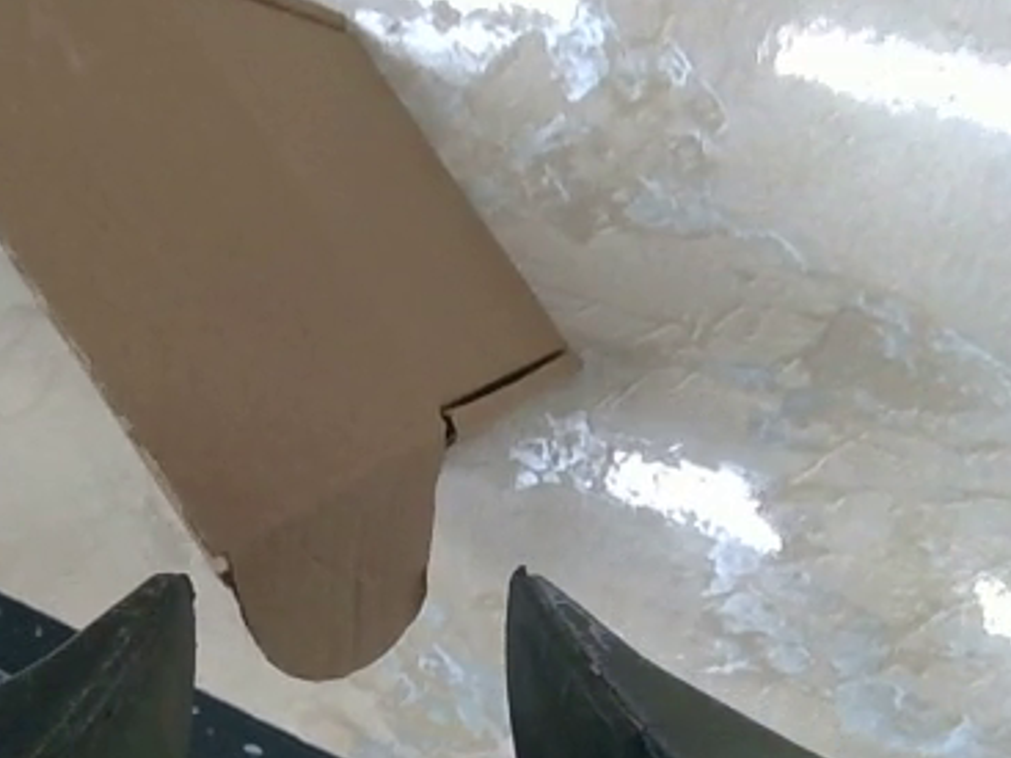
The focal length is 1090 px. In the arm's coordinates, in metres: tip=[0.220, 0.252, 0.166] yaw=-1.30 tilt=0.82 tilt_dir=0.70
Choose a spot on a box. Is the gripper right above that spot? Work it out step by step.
Box: at (287, 299)
Going straight down, the gripper lands at: (585, 455)
Offset right in the image: about -0.027 m
Offset up in the image: about 0.041 m
Image right, in the arm's axes = (cos(yaw), sin(yaw)) = (cos(-1.30), sin(-1.30)) = (0.267, -0.964)
Image up, in the arm's axes = (-sin(yaw), cos(yaw)) = (0.964, 0.267)
Move = offset right * image right + offset up * image up = -0.027 * (0.267, -0.964) + 0.041 * (0.964, 0.267) = (0.032, 0.037) m
Target = tip + move = (0.220, 0.252) + (0.032, 0.037) = (0.252, 0.289) m
Length of the move = sqrt(0.032^2 + 0.037^2) = 0.049 m
Lined up (within 0.02 m)? 0.049 >= 0.02, so no
